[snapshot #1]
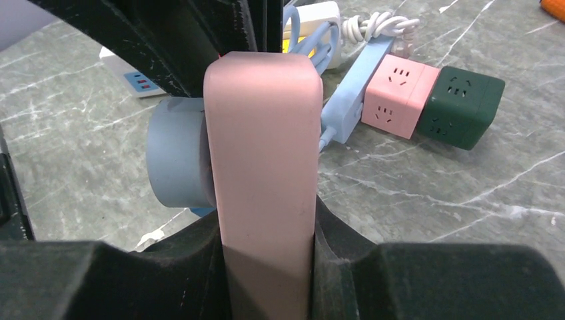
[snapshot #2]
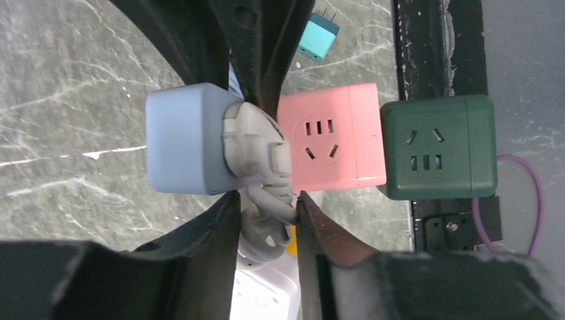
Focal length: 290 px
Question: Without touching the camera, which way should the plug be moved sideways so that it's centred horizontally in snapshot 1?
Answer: left

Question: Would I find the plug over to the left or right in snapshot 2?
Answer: right

